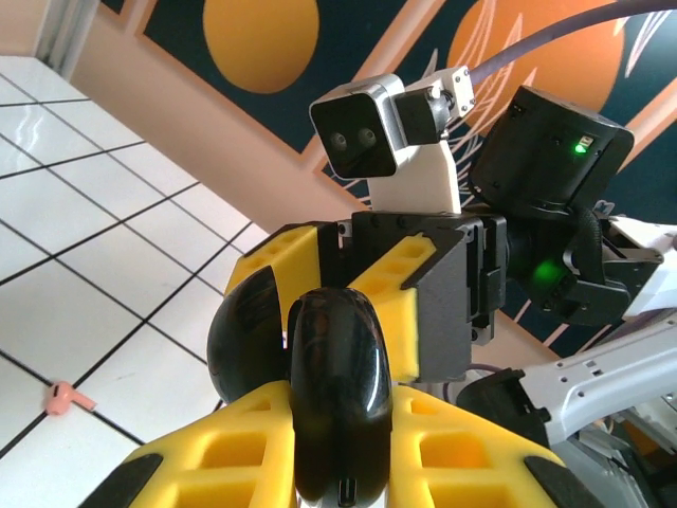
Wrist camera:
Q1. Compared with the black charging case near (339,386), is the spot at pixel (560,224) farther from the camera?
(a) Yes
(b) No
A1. a

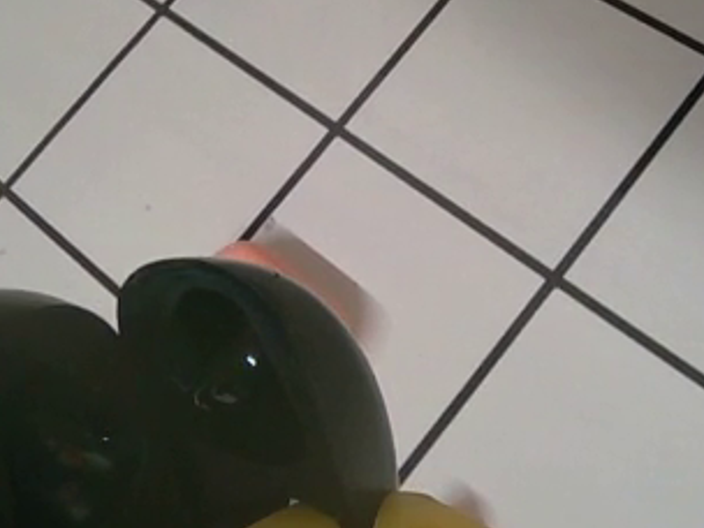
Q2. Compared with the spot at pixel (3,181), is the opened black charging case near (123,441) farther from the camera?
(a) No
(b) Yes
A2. a

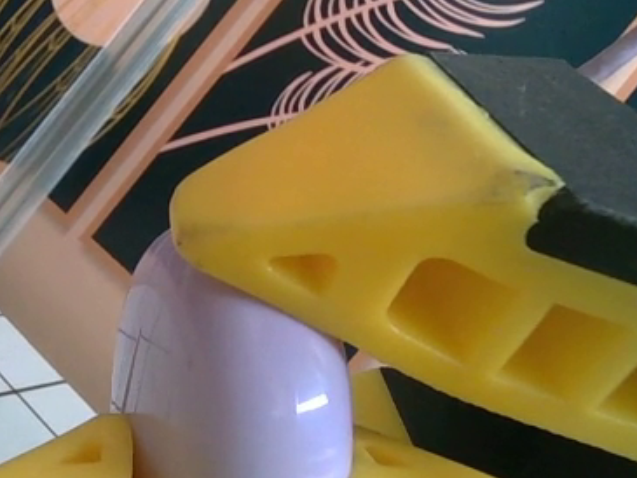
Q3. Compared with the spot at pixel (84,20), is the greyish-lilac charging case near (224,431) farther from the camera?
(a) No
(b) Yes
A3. a

